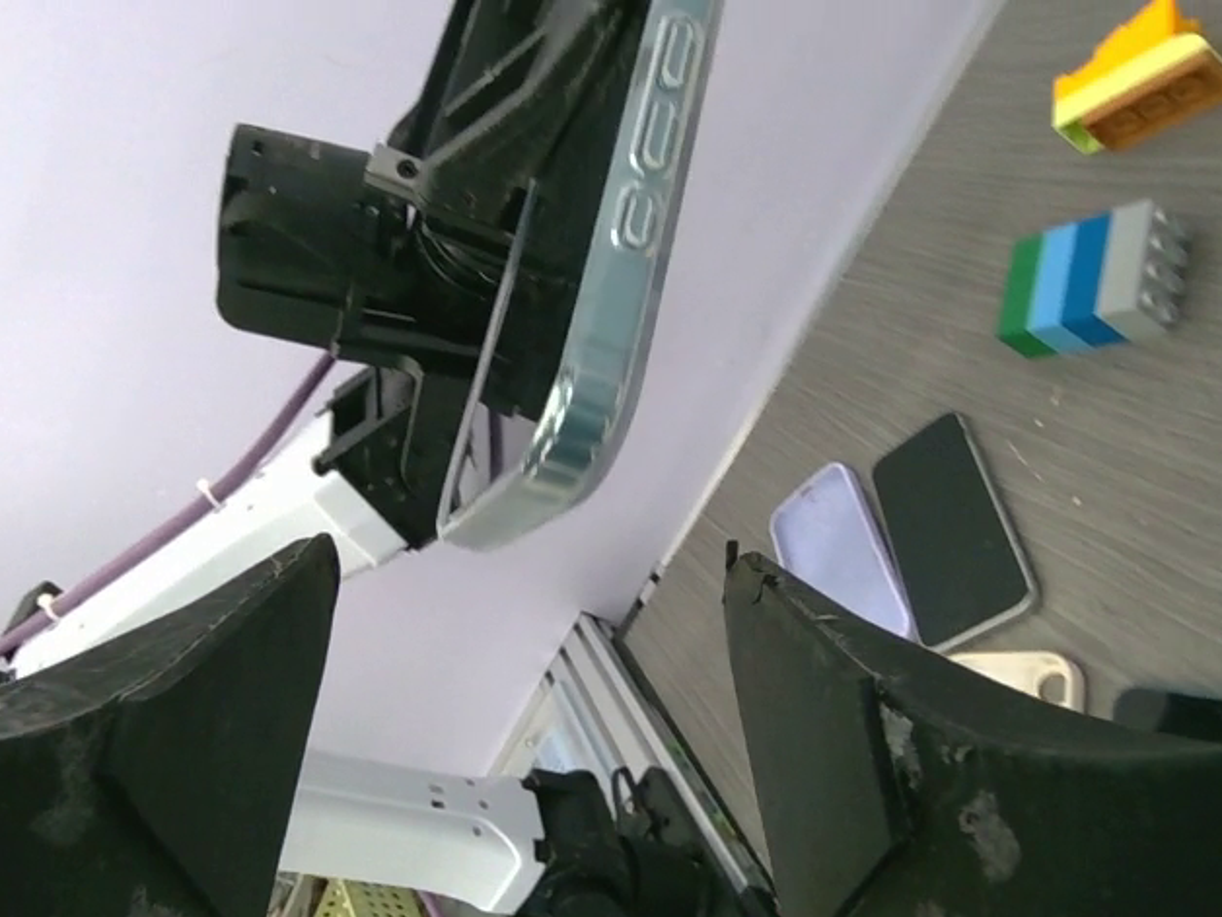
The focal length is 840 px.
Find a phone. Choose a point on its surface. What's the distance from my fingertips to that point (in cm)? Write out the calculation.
Where the fingertips would meet: pixel (524, 565), depth ≈ 14.9 cm
Phone: pixel (964, 565), depth ≈ 47.3 cm
Ahead = object depth - fingertip depth = 47.3 - 14.9 = 32.4 cm
Right of the fingertips ≈ 24.2 cm
Down from the fingertips ≈ 3.7 cm
Total distance = √(ahead² + right² + down²) = √(32.4² + 24.2² + 3.7²) = 40.6 cm
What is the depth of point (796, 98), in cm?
70.0
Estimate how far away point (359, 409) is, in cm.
35.3
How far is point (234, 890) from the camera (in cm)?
10.3
